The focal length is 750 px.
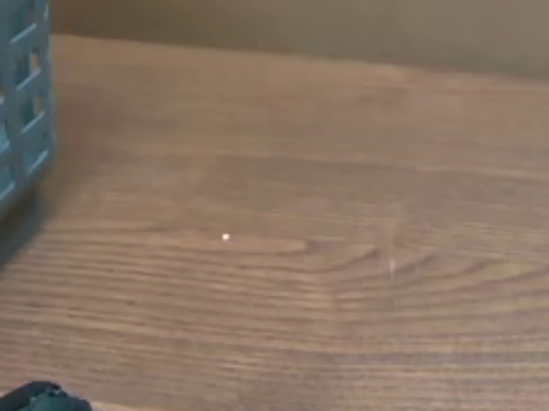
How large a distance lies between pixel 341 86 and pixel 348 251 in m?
0.212

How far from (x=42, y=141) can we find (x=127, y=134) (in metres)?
0.136

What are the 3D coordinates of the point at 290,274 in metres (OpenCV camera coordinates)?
(0.010, 0.035, 0.390)

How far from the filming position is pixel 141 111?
55.5cm

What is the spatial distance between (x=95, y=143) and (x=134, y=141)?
24 mm

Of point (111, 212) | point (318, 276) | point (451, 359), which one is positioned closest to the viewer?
point (451, 359)

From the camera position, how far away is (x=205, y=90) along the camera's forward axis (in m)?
0.578

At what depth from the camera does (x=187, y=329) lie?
0.363 meters

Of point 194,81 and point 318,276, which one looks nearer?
point 318,276

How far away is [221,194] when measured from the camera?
18.07 inches

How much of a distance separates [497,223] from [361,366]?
13.4 cm

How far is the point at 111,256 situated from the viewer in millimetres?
412

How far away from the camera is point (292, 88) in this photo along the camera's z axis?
57.8cm

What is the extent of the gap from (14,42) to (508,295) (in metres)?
0.257

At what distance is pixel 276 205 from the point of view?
444 millimetres

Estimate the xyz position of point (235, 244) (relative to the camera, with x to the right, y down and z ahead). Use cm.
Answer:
(-1.9, 2.1, 41.6)

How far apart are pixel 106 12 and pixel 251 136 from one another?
0.243 m

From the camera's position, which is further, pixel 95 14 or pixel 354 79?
pixel 95 14

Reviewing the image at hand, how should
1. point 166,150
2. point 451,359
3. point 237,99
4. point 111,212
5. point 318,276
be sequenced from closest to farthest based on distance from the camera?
1. point 451,359
2. point 318,276
3. point 111,212
4. point 166,150
5. point 237,99

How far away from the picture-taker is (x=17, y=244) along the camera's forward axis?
0.425 metres

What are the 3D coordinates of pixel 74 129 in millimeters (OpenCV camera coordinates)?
(-129, -51, 534)

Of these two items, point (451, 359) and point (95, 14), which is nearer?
point (451, 359)

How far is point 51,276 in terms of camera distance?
40.1cm
